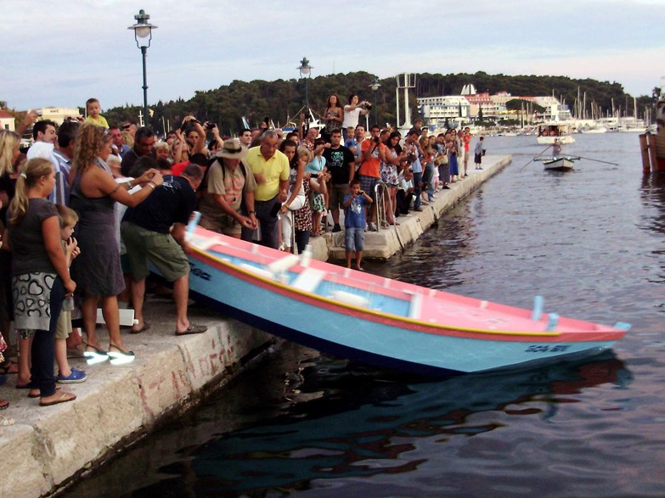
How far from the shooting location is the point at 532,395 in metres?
7.43

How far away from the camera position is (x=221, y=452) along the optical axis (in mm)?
6359

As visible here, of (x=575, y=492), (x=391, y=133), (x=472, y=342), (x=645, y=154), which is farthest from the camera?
(x=645, y=154)

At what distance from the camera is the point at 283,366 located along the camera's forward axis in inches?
341

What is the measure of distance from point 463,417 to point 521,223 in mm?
14630

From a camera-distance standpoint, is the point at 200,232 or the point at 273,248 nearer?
the point at 200,232

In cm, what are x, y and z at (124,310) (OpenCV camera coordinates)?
(-187, 55, 761)

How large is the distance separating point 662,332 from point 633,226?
35.4 feet

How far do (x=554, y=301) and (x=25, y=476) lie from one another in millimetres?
7835

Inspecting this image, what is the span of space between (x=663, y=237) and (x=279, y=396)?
12.1 metres

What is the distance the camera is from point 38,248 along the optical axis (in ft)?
18.6

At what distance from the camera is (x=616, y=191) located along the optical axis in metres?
30.4

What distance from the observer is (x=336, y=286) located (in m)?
8.59

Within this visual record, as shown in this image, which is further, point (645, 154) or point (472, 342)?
point (645, 154)

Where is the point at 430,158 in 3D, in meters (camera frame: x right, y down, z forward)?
(2.44, -2.27, 21.19)

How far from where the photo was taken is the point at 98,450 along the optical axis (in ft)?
19.3

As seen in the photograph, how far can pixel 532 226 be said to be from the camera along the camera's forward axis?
66.8ft

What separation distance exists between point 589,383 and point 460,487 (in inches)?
104

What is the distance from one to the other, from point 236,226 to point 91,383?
3949 mm

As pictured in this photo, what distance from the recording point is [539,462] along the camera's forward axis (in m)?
5.91

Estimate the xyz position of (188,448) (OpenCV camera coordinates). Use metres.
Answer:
(-1.10, 1.52, 6.42)

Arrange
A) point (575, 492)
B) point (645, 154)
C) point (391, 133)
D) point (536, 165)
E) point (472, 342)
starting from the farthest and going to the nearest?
point (536, 165) > point (645, 154) > point (391, 133) > point (472, 342) > point (575, 492)

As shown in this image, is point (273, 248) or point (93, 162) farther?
point (273, 248)
